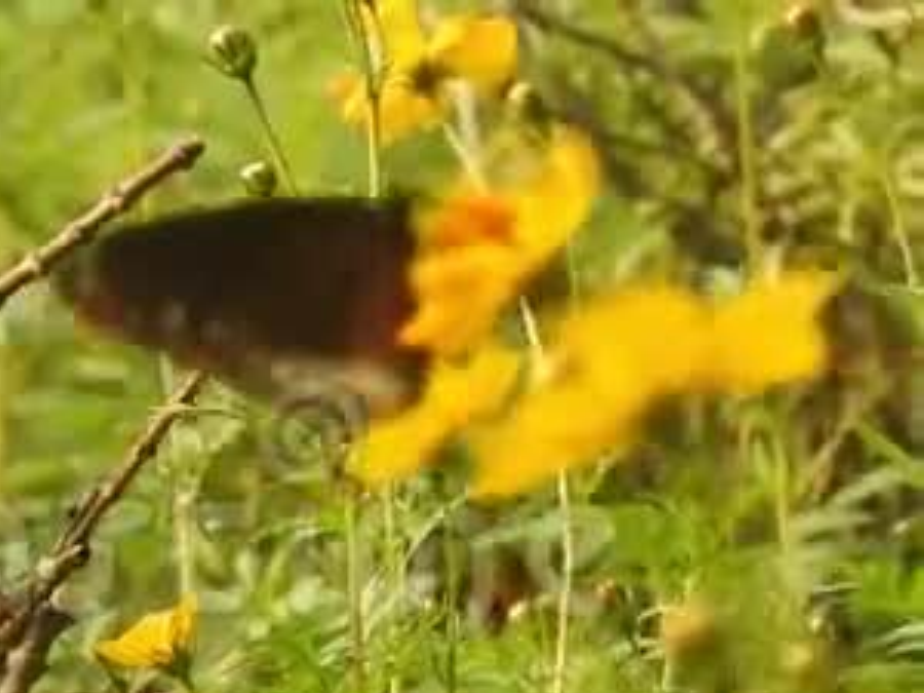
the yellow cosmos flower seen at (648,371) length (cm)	6.1
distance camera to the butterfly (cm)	113.8
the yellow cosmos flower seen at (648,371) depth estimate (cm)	90.7
